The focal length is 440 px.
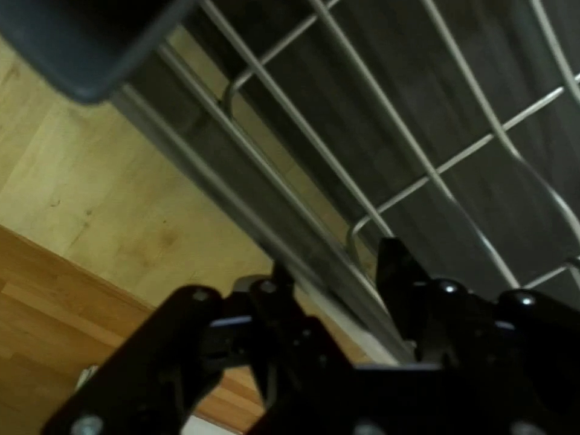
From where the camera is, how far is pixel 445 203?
22.8 cm

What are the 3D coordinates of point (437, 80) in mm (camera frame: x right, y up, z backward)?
(63, 58, -195)

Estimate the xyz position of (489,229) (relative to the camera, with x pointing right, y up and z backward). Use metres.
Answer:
(0.103, -0.006, -0.239)

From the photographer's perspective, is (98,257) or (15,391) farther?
(15,391)

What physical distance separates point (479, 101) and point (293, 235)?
111mm

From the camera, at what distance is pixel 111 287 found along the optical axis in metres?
1.380

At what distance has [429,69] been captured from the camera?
7.57 inches

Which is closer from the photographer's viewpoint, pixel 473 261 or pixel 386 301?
pixel 386 301

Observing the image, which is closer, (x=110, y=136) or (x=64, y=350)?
(x=110, y=136)

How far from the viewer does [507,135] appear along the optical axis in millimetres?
211

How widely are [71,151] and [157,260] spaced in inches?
3.15

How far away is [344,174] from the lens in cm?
21.7

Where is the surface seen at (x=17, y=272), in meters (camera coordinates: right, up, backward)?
(-0.857, -0.174, -1.333)

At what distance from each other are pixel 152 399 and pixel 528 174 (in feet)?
0.670

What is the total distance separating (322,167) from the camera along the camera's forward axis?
0.216 metres

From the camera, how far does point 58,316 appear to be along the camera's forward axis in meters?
1.432

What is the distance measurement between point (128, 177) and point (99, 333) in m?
1.426

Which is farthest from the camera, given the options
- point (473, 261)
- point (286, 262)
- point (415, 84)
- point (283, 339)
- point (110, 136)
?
point (473, 261)

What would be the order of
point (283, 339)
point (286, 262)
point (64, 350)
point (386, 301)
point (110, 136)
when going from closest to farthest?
1. point (283, 339)
2. point (286, 262)
3. point (386, 301)
4. point (110, 136)
5. point (64, 350)

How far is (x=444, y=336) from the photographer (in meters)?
0.108

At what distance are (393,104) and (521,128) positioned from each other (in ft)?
0.199

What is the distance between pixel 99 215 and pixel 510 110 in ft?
0.709

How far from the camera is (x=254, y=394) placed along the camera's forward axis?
5.472ft
